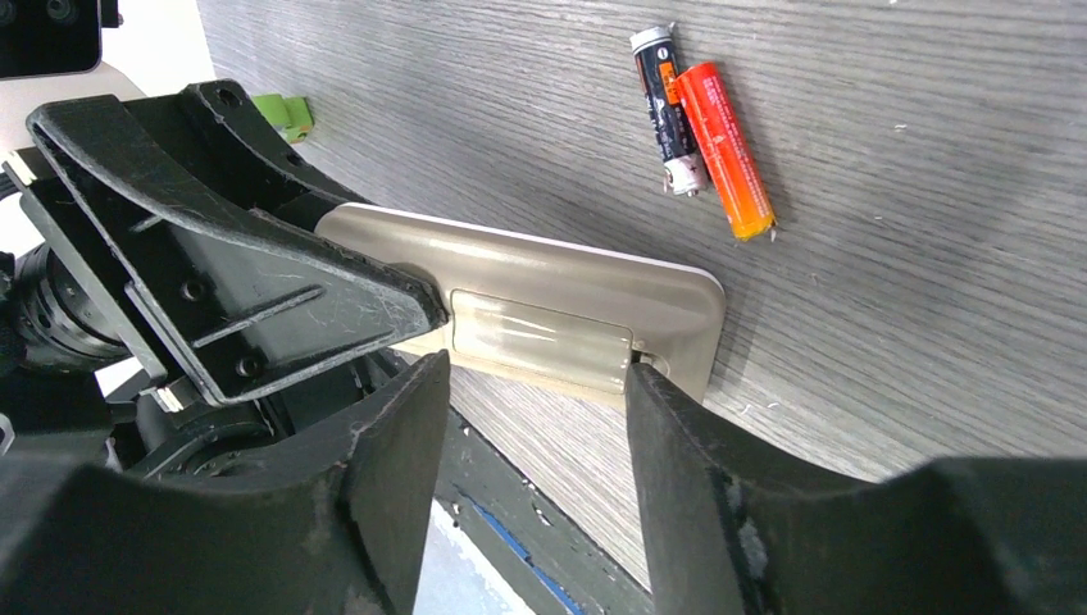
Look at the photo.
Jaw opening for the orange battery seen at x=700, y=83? around 10 mm
